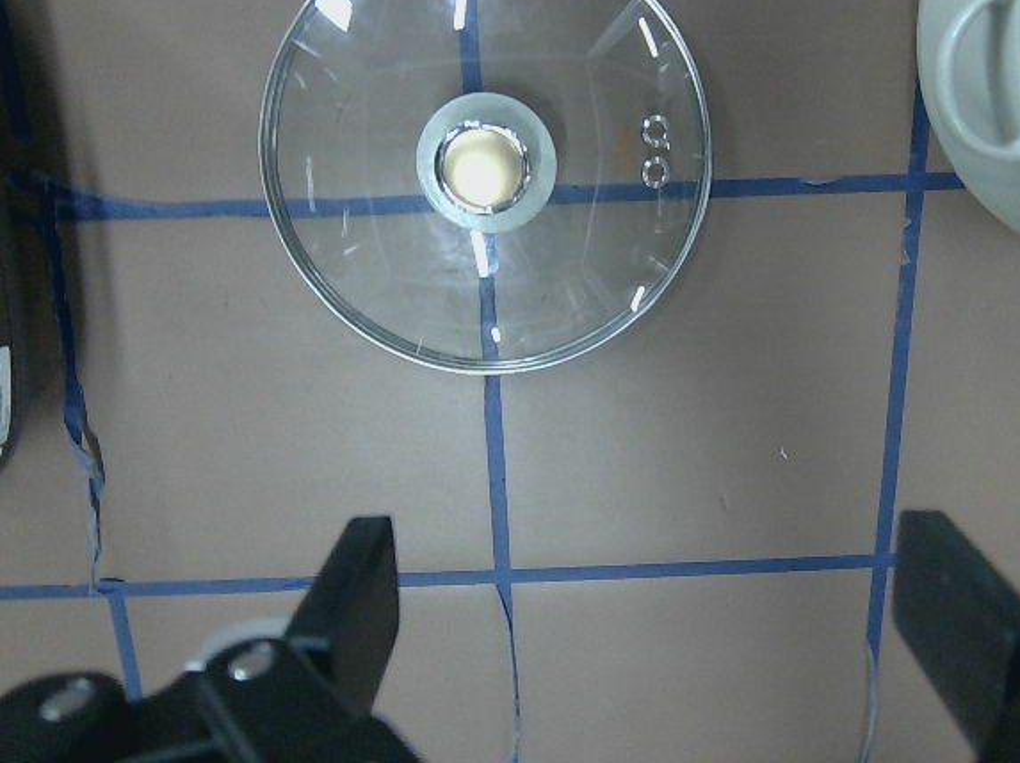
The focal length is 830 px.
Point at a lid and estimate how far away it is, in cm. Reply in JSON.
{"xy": [488, 153], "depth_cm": 37.8}
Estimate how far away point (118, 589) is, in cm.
51.3
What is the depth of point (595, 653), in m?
0.538
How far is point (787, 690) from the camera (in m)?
0.552
